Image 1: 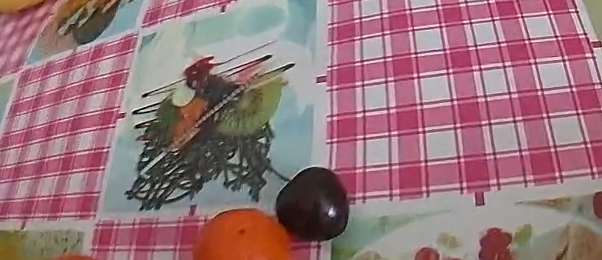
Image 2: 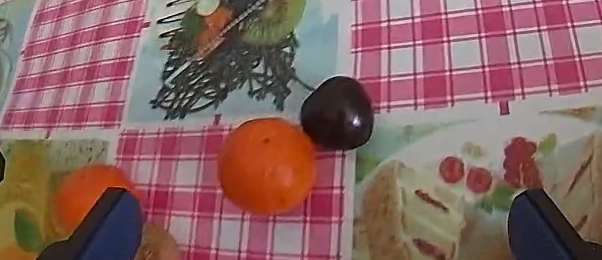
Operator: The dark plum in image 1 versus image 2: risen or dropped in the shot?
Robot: dropped
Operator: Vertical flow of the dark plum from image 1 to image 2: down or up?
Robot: up
